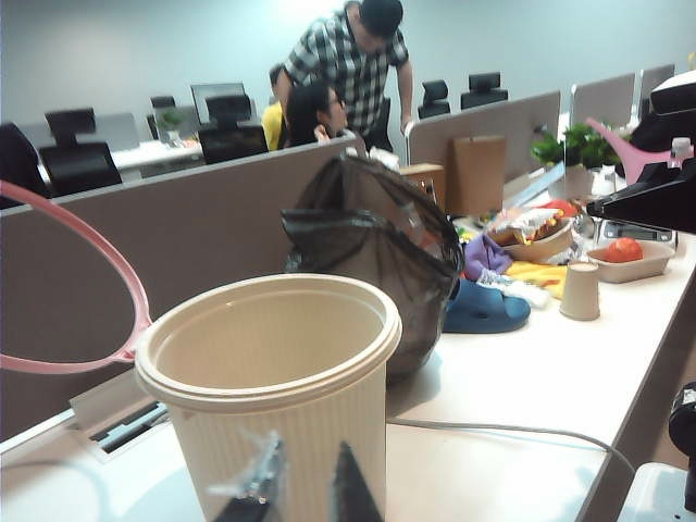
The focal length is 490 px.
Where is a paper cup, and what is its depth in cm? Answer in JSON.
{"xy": [580, 293], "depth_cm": 94.0}
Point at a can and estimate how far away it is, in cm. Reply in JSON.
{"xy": [218, 434], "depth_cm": 40.0}
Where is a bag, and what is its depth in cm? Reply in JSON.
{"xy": [370, 250], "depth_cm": 62.3}
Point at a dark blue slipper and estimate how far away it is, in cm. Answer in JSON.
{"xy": [486, 308], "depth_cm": 94.7}
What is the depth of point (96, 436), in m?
0.750
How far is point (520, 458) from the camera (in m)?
0.635
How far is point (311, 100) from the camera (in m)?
2.081
